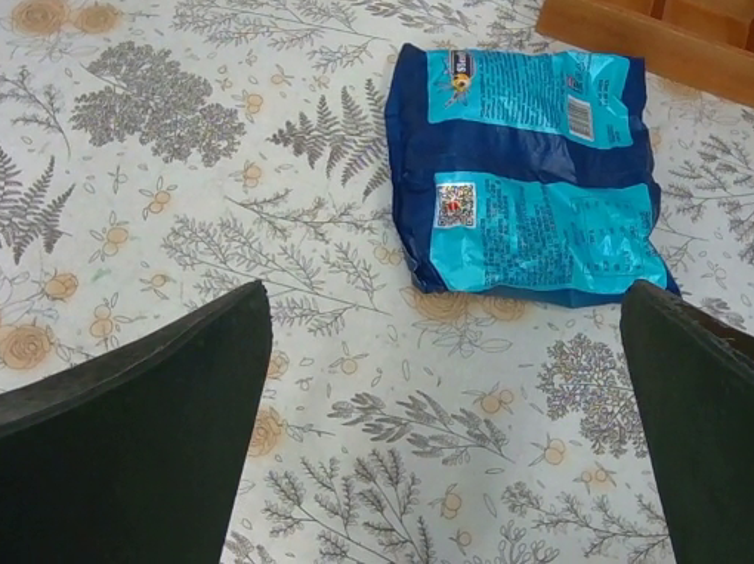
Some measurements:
Q: For a two-finger grasp, how wide is the glossy blue plastic candy bag (m)? A rough figure will do. Number only.
A: 0.17
Q: The glossy blue plastic candy bag is how far from the camera (m)? A rough figure will do. Number only.
A: 0.41
